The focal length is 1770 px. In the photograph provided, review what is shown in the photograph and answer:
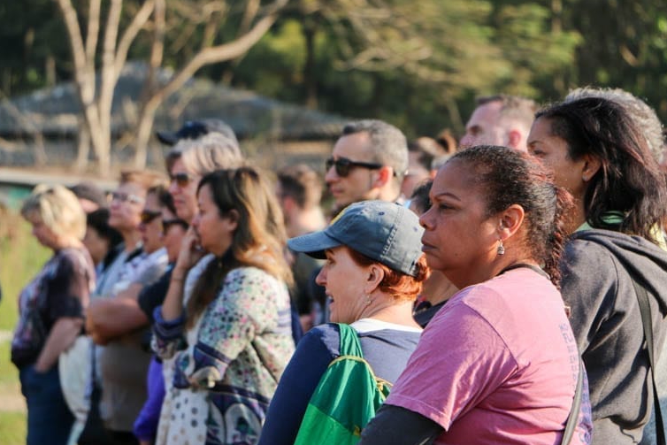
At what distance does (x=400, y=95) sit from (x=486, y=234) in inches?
2133

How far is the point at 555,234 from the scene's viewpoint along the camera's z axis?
4.51 m

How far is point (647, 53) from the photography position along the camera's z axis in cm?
3488

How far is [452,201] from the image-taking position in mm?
4366

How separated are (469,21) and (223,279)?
40640 millimetres

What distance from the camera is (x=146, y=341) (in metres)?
9.44

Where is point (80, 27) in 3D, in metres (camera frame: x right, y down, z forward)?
(-7.48, -5.74, 52.31)

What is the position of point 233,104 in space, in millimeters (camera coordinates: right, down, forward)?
(-2908, -3408, 51335)

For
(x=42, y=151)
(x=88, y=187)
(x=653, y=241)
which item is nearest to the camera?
(x=653, y=241)

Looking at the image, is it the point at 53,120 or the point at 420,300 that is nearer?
the point at 420,300

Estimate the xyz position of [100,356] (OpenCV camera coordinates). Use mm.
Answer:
(-1358, 778, 10325)

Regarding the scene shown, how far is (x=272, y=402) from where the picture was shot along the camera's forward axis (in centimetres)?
492

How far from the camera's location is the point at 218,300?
7622 mm

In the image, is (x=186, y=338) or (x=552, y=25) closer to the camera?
(x=186, y=338)

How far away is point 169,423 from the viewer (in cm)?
784

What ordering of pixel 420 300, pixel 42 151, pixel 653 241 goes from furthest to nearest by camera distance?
pixel 42 151 → pixel 420 300 → pixel 653 241

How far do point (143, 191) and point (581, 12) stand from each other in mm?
33550

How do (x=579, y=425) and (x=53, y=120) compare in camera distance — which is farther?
(x=53, y=120)

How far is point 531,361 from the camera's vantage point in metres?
3.90

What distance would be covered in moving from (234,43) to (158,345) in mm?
42013

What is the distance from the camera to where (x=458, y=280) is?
4461 mm

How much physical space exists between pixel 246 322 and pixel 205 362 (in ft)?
0.79

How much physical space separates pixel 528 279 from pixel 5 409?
12624 mm
